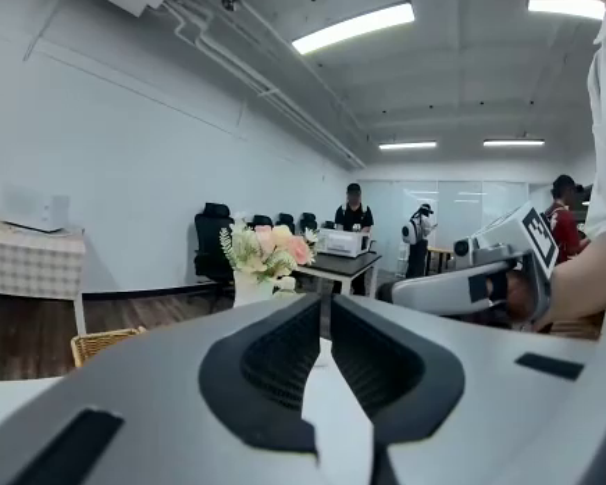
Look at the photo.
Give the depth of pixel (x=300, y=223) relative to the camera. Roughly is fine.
4.1 metres
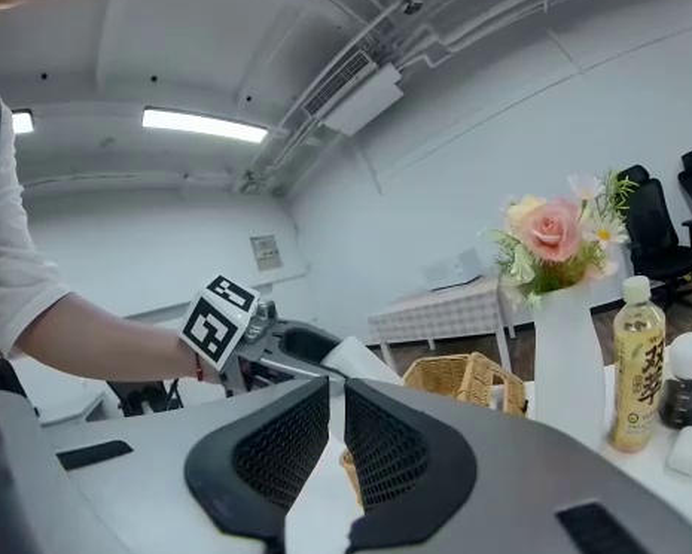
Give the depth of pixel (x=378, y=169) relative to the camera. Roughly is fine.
2.7 metres
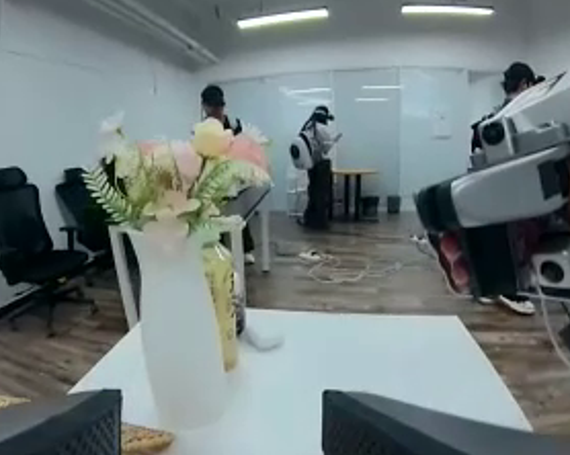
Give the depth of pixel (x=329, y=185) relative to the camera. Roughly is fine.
4.3 metres
